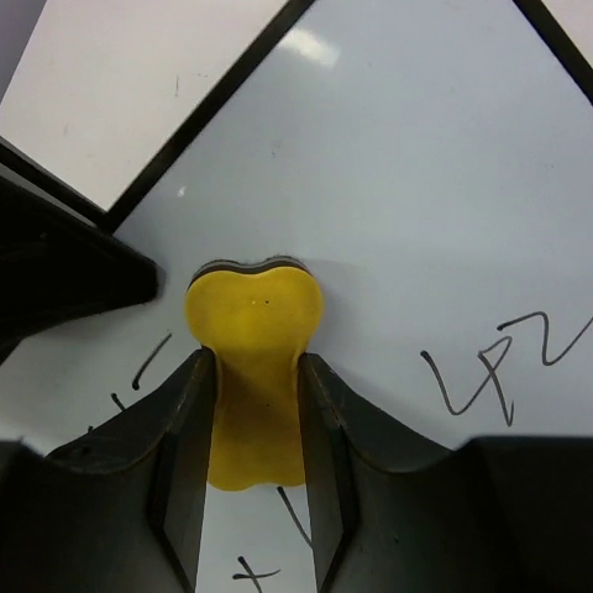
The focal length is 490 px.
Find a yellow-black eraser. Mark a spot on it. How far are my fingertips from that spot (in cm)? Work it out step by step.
Where the fingertips would meet: pixel (248, 356), depth: about 14.9 cm
Yellow-black eraser: pixel (252, 358), depth: about 13.9 cm
Ahead = object depth - fingertip depth = 13.9 - 14.9 = -1.0 cm
Right of the fingertips: about 0.1 cm
Down from the fingertips: about -0.1 cm
Total distance = sqrt(ahead^2 + right^2 + down^2) = sqrt((-1.0)^2 + 0.1^2 + (-0.1)^2) = 1.0 cm
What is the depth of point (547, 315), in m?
0.161
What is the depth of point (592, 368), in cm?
16.6
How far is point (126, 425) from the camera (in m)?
0.088
